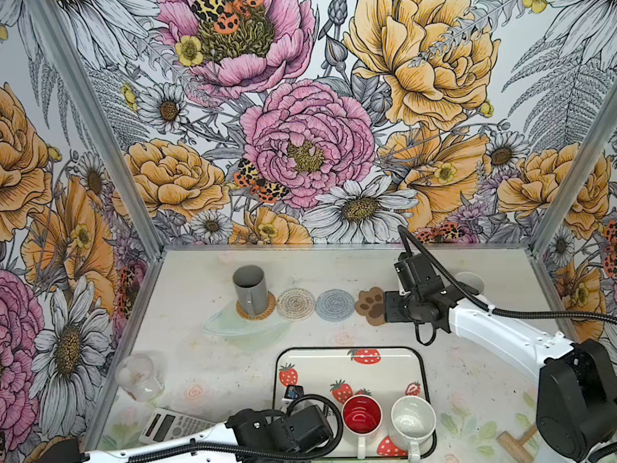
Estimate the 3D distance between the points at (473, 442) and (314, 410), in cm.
43.6
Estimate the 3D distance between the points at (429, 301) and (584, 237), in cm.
66.0
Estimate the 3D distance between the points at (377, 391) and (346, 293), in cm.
30.3
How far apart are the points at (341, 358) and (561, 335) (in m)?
0.556
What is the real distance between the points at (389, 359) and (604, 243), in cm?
60.7
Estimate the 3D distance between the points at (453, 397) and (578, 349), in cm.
45.9
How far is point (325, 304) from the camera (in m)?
1.096
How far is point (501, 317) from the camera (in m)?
0.589
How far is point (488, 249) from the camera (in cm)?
127.9
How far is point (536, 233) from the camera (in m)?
1.256
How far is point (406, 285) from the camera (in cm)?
75.0
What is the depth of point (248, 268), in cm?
103.2
